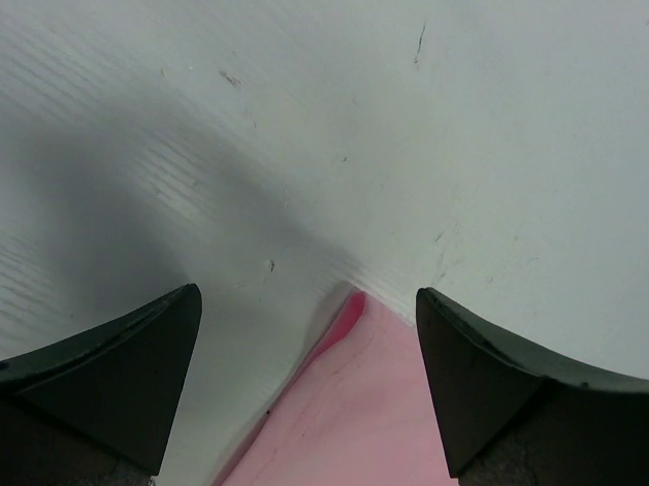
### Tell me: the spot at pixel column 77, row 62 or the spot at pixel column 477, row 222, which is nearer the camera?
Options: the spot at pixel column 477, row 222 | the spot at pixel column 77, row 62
the spot at pixel column 77, row 62

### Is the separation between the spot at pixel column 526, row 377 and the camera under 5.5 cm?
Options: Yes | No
No

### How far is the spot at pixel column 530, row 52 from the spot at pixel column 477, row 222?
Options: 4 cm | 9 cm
9 cm

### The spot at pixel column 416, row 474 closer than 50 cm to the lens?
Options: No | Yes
Yes

